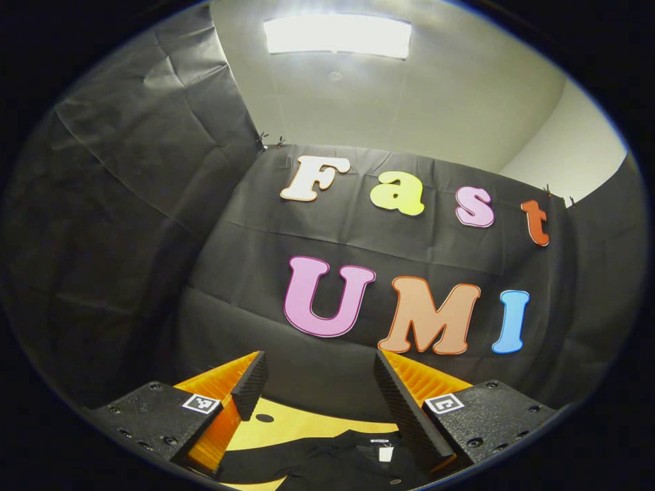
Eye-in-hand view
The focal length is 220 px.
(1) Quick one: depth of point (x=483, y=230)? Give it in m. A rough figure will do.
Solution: 0.74
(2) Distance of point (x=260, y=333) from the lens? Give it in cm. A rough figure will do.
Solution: 65
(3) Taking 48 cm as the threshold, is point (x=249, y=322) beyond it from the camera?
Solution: Yes.
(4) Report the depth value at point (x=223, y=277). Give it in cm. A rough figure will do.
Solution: 76
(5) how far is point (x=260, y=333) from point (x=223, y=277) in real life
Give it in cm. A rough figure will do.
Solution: 29
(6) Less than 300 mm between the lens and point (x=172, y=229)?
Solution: No.
